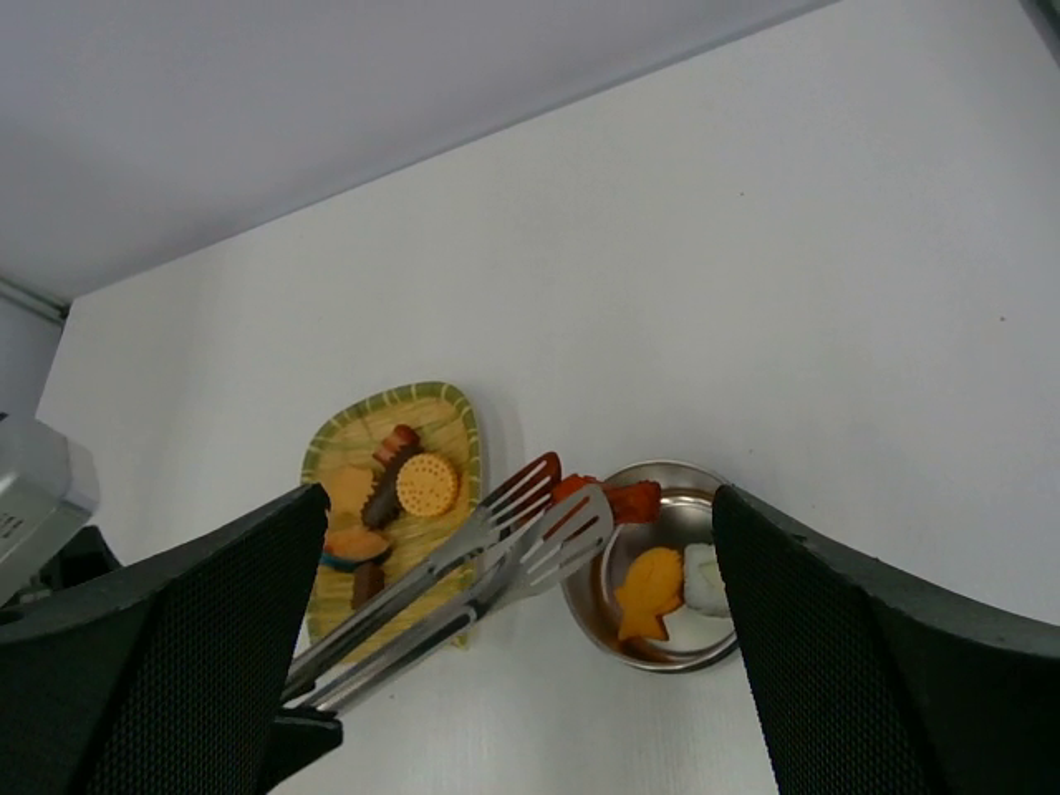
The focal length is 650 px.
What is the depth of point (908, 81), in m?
0.49
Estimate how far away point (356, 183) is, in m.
0.76
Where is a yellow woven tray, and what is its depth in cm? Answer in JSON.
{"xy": [433, 406], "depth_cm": 52.3}
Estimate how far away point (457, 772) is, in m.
0.42
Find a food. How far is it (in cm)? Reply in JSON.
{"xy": [428, 481], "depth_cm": 48.8}
